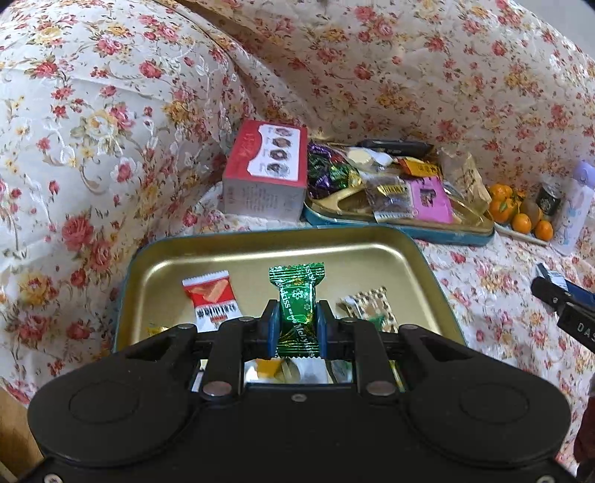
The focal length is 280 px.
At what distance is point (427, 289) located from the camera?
27.8cm

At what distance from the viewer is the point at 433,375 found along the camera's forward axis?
0.199ft

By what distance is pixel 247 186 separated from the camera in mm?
310

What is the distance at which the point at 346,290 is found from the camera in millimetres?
286

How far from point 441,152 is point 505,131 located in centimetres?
13.7

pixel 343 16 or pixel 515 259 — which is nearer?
pixel 343 16

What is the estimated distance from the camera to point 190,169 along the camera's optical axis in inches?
11.61

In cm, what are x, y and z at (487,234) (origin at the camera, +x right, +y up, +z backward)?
(27.9, 1.1, -34.8)

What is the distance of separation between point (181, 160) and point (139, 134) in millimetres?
74

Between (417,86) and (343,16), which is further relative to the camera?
(417,86)

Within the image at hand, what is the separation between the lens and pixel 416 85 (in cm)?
34.2

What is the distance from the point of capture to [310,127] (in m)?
0.439

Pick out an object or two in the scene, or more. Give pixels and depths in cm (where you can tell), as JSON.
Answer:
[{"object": "brown patterned packet", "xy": [372, 304], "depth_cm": 25.5}, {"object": "teal lid tray", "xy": [409, 230]}, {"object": "green foil candy", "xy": [298, 298], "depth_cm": 15.0}, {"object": "dark cup", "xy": [548, 198]}, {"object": "gold tin box", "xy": [260, 245], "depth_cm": 29.8}]

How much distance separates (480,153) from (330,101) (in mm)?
298

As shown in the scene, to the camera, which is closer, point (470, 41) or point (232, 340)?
point (232, 340)

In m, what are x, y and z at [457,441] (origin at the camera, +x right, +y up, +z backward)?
(0.031, -0.040, -0.038)

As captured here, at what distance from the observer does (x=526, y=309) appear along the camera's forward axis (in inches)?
11.19

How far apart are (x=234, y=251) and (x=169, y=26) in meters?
0.288
